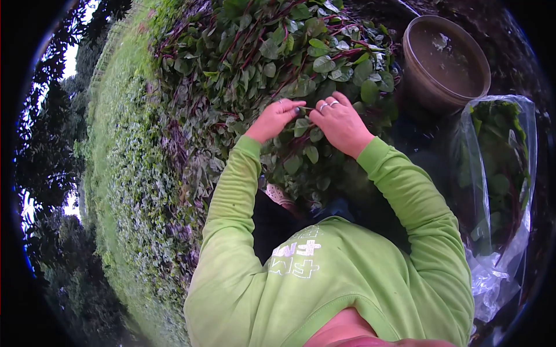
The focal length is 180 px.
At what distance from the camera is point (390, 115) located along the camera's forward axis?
0.475 metres

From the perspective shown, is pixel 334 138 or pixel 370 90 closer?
pixel 334 138

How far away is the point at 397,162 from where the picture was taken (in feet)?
0.910

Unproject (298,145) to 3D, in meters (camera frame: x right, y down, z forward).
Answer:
(0.028, -0.067, 0.458)

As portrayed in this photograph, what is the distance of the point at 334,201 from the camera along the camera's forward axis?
66.2cm

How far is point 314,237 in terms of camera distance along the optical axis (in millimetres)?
302

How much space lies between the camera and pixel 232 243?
0.279m

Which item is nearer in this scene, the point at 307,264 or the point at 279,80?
the point at 307,264

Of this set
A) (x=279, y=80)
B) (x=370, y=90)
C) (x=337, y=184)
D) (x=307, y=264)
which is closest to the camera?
(x=307, y=264)

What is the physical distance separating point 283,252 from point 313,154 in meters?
0.276

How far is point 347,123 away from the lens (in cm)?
32.6

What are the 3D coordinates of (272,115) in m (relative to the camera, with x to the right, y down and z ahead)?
(-0.033, -0.120, 0.365)

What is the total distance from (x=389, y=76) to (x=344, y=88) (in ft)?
0.453

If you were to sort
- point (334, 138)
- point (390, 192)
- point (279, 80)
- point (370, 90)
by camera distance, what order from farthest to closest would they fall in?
point (279, 80), point (370, 90), point (334, 138), point (390, 192)

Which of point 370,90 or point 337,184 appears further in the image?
point 337,184

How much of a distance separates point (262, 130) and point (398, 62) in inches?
30.00

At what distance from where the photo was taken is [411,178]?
0.834 feet

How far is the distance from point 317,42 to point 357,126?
23.1 cm

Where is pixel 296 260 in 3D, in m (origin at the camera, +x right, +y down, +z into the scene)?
(0.013, 0.141, 0.257)

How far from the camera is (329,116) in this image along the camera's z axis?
33.6cm

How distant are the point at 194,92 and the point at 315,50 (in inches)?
23.82

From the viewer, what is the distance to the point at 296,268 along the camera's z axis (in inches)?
9.24

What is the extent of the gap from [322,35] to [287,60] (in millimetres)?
135
